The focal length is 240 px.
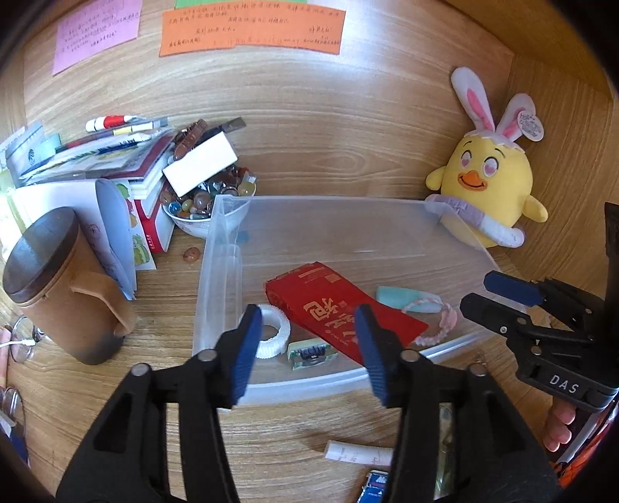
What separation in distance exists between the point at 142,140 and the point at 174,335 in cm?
17.3

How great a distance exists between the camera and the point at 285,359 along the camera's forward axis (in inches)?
7.00

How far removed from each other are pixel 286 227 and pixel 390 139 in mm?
211

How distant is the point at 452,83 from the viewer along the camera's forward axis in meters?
0.24

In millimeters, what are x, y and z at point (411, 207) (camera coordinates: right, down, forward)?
(112, -47, 240)

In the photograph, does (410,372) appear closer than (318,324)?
Yes

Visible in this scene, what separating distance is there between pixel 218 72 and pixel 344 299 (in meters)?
0.27

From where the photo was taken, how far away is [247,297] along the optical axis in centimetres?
21.5

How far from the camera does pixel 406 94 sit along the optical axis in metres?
0.26

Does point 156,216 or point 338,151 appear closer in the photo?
point 156,216

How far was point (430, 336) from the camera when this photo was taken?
194mm

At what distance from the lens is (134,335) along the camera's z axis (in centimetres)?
16.6

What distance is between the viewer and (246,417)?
14.0 centimetres

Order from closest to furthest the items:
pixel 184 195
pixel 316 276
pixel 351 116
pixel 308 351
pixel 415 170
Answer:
pixel 308 351, pixel 316 276, pixel 184 195, pixel 351 116, pixel 415 170

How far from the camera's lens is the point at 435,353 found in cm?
11.6

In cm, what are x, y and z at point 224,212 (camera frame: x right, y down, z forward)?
(-7.8, -3.4, 20.7)

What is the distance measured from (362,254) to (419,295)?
8.4 centimetres

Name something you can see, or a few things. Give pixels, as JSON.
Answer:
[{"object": "clear plastic bin", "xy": [216, 294]}, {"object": "white paper roll", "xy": [358, 452]}]
